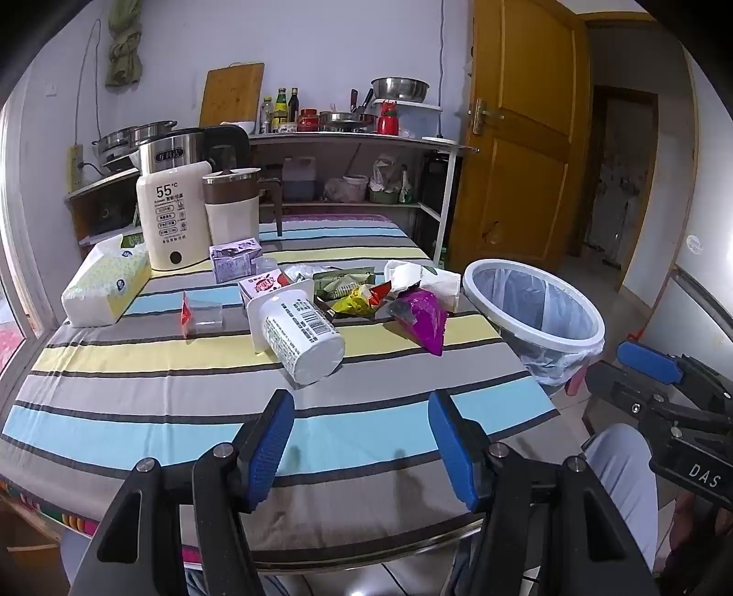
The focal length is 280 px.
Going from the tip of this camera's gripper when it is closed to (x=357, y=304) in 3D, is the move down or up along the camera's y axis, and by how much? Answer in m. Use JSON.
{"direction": "up", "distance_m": 0.051}

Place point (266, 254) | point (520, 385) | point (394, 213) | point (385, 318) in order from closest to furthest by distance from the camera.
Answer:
point (520, 385), point (385, 318), point (266, 254), point (394, 213)

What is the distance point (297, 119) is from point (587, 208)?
9.264ft

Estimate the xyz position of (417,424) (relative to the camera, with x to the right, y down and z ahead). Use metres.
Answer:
(0.039, 0.075, 0.191)

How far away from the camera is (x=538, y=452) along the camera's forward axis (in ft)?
0.547

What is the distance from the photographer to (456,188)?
119.5 centimetres

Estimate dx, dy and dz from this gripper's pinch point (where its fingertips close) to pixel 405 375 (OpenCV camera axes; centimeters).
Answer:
(3.6, 1.1, 10.2)

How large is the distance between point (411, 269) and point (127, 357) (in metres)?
0.324

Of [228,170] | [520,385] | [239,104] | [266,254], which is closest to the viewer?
[520,385]

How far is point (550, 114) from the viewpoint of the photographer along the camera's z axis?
35.22 inches

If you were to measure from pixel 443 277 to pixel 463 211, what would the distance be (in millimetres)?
1106

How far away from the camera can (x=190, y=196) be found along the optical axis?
0.329 m

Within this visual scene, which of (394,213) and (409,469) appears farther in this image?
(394,213)

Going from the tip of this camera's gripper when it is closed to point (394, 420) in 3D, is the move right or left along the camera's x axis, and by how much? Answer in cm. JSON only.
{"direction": "right", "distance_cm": 2.3}

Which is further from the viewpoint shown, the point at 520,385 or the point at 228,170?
the point at 228,170

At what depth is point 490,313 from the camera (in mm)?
319

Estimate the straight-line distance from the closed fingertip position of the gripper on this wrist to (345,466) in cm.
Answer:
6.6

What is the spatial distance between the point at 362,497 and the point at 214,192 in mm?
393

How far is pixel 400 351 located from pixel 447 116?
5.029 ft

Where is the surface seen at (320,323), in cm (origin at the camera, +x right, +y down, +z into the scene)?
(-3.1, 0.3, 20.3)

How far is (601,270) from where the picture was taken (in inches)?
85.75

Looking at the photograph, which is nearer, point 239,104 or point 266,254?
point 266,254

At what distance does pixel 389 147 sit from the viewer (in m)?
1.094

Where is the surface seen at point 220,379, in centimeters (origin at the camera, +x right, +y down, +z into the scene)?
(-11.9, 5.0, 21.0)

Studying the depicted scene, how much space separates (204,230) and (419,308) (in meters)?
0.347

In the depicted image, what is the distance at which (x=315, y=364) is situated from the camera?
0.668 ft

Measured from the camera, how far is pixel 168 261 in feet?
1.181
